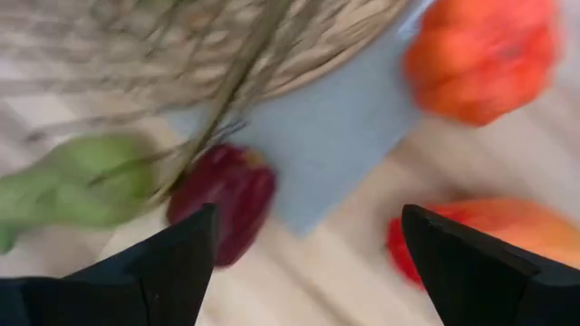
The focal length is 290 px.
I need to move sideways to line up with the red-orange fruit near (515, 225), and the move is 121 millimeters right.
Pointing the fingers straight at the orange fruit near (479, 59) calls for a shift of 86 millimeters right and 55 millimeters up.
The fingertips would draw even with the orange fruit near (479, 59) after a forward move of 59 millimeters.
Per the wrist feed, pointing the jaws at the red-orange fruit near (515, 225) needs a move down.
